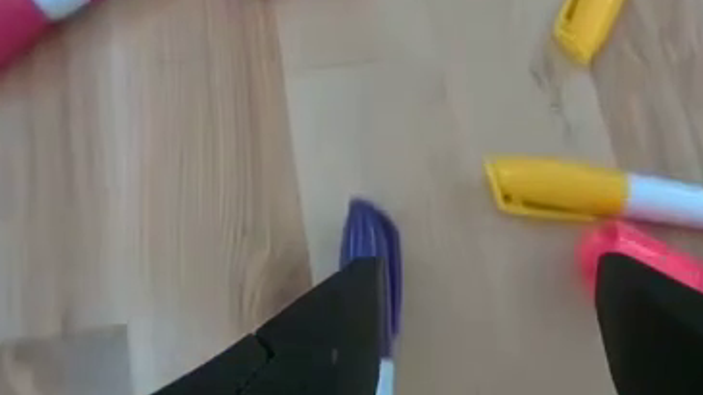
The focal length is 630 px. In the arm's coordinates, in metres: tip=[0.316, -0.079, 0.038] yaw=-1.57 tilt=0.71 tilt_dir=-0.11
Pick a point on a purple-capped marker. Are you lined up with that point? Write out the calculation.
Purple-capped marker: at (372, 241)
Going straight down, the gripper lands at: (462, 323)
Offset right in the picture ≈ -0.023 m
Offset up in the picture ≈ 0.017 m
Picture right, in the arm's axes = (cos(yaw), sin(yaw)) = (cos(-1.57), sin(-1.57)) = (0.001, -1.000)
Picture up, in the arm's axes = (-sin(yaw), cos(yaw)) = (1.000, 0.001)
Move = offset right * picture right + offset up * picture up = -0.023 * (0.001, -1.000) + 0.017 * (1.000, 0.001) = (0.017, 0.023) m
Goal = tip + move = (0.316, -0.079) + (0.017, 0.023) = (0.333, -0.056) m
Length of the move = sqrt(0.017^2 + 0.023^2) = 0.029 m
Lined up (within 0.02 m)? 0.029 >= 0.02, so no
